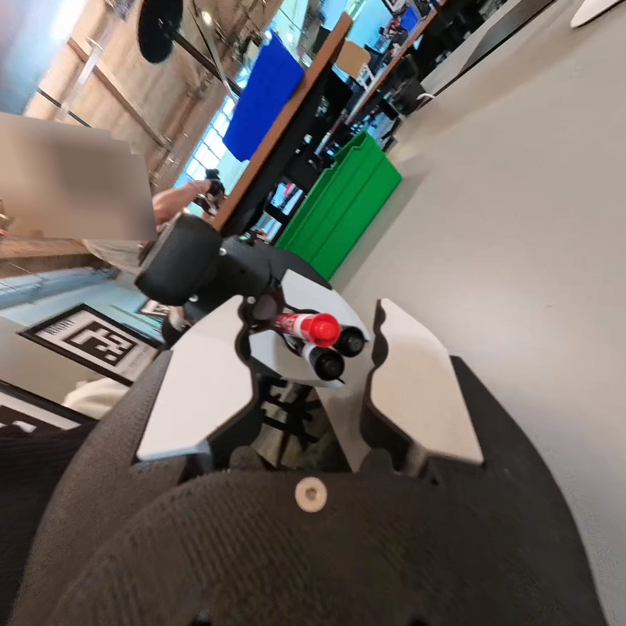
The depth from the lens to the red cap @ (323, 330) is 13.8 centimetres.
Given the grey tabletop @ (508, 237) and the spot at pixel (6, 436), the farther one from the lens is the spot at pixel (6, 436).
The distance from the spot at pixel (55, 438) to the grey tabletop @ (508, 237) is 47.3 centimetres.
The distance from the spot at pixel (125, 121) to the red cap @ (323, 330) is 580.7 centimetres.
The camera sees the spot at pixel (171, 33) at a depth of 151.2 centimetres.
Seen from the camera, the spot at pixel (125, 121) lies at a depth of 412.3 centimetres.
